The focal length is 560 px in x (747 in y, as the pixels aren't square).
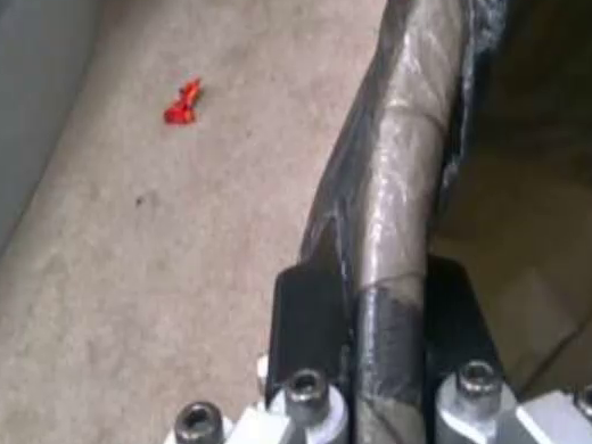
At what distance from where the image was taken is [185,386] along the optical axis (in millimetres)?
574

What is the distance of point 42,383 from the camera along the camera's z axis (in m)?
0.598

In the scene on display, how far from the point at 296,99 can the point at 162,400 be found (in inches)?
15.69

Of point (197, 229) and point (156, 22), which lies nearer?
point (197, 229)

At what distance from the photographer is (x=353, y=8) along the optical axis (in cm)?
94.7

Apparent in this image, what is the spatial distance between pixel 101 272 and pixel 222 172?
7.19 inches

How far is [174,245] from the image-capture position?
69.1 cm

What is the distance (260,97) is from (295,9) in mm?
196

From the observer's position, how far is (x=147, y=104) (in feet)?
2.831

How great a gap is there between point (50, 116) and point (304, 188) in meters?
0.384

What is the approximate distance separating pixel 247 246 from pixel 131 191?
19.0 centimetres

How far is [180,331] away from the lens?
0.616 meters

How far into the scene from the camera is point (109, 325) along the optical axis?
0.635 m

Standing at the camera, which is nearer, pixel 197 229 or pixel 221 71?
pixel 197 229

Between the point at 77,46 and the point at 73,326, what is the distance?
40.6 cm

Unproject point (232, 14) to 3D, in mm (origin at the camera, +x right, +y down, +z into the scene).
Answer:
(-109, -272, 982)

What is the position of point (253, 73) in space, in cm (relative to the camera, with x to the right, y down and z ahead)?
(-6.5, -17.3, 87.4)

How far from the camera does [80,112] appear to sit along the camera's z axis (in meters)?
0.869

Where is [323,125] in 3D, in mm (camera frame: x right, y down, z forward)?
(40, -101, 783)

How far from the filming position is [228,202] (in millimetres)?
722
